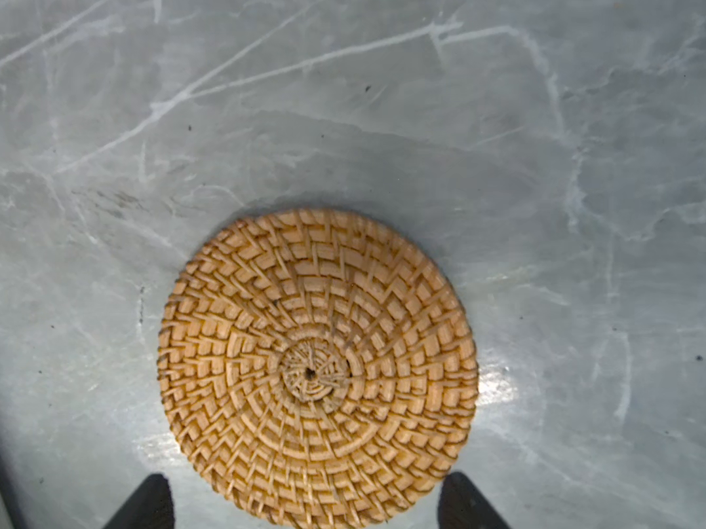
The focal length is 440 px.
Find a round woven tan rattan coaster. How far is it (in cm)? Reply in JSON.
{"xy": [317, 356], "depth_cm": 14.5}
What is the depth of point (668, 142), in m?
0.13
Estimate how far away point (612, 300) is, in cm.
13.6
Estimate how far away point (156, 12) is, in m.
0.14
